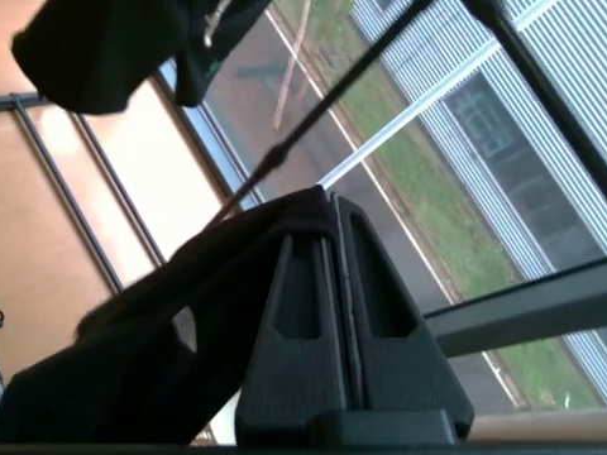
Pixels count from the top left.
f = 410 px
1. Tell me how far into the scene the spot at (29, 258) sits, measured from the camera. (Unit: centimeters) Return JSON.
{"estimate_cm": 115.4}
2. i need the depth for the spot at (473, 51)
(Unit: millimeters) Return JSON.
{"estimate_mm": 971}
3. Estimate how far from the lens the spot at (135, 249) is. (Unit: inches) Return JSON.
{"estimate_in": 52.6}
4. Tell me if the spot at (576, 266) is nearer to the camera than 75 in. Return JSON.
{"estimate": true}
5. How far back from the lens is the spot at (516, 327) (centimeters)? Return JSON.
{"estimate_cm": 93.6}
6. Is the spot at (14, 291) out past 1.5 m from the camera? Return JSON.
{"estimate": false}
